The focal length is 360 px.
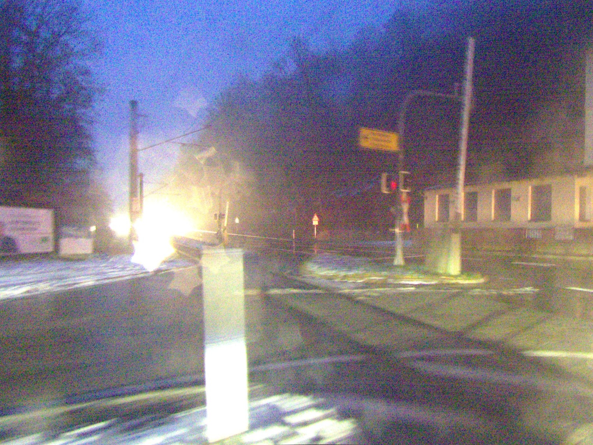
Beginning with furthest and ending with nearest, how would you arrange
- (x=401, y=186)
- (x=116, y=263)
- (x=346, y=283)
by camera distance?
(x=116, y=263) > (x=401, y=186) > (x=346, y=283)

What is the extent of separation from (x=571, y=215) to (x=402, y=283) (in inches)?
559

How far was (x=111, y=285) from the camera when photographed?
9117mm

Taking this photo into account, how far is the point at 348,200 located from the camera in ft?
151

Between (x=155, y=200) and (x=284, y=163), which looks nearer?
(x=155, y=200)

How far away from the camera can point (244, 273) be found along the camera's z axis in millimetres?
11009

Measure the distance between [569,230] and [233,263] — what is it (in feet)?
50.4

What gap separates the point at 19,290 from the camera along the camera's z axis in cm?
862

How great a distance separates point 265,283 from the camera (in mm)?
9206

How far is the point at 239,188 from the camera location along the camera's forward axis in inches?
2864

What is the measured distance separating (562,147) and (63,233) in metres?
43.6

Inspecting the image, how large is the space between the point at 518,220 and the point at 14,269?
22.4 m

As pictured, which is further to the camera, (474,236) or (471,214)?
(471,214)

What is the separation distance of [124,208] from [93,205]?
43.9 metres

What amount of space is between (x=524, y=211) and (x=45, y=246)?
2302cm

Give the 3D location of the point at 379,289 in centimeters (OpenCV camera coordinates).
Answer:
(190, 147, 820)

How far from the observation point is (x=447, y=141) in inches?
402

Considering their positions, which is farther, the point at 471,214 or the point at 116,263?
the point at 471,214

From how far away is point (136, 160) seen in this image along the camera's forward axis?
1833 centimetres

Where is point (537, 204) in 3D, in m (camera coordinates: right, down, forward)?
(13.12, -0.95, 19.04)

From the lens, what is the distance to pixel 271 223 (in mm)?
59059

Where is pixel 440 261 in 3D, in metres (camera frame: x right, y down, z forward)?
(4.09, 1.07, 10.11)

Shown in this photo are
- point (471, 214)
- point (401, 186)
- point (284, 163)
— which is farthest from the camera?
point (284, 163)
